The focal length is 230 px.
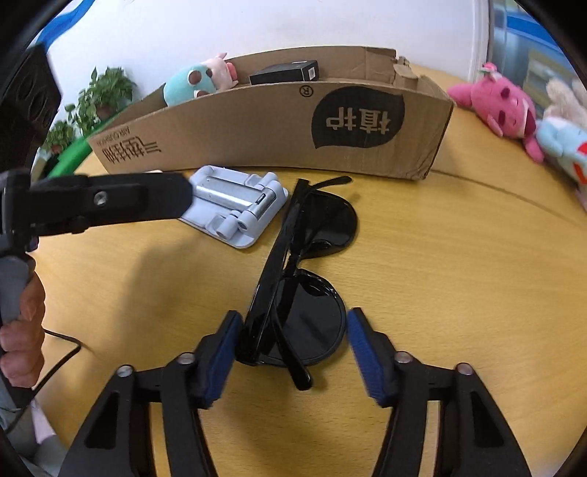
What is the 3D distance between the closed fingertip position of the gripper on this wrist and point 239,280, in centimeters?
4.5

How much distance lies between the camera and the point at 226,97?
137mm

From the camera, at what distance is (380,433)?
8.7 cm

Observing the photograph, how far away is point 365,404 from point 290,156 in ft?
0.624

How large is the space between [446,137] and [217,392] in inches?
13.34

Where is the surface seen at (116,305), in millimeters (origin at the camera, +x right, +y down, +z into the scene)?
(-152, 44, 146)

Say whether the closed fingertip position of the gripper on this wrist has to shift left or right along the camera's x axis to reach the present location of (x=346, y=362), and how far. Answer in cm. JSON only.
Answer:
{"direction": "right", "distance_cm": 2.8}

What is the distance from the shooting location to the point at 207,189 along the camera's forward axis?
16.6cm

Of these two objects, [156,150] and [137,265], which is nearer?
[137,265]

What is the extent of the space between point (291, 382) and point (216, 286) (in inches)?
3.09

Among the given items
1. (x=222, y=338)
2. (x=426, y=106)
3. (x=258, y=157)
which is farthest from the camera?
(x=258, y=157)

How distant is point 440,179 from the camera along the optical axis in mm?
175

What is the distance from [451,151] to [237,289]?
0.273 meters

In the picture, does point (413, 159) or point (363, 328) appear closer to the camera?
point (363, 328)

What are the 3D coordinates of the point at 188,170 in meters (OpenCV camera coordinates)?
(-0.120, -0.096, 0.225)

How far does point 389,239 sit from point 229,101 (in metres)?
0.160

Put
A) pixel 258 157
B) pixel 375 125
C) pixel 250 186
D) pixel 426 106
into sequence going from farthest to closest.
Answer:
pixel 258 157 → pixel 250 186 → pixel 375 125 → pixel 426 106

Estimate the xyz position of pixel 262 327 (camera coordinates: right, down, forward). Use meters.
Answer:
(-0.014, 0.033, 0.097)

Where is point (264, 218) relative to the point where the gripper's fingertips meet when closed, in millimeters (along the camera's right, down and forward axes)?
(-21, -61, 24)

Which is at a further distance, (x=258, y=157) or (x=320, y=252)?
(x=258, y=157)

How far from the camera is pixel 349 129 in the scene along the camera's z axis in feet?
0.475

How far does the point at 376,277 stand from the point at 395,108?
11.6 cm

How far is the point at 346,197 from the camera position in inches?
6.83

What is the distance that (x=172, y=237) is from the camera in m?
0.175

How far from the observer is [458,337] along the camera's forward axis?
0.106m

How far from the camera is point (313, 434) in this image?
0.092 meters

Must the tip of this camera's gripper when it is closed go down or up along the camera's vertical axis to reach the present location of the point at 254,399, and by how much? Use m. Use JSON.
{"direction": "down", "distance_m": 0.045}
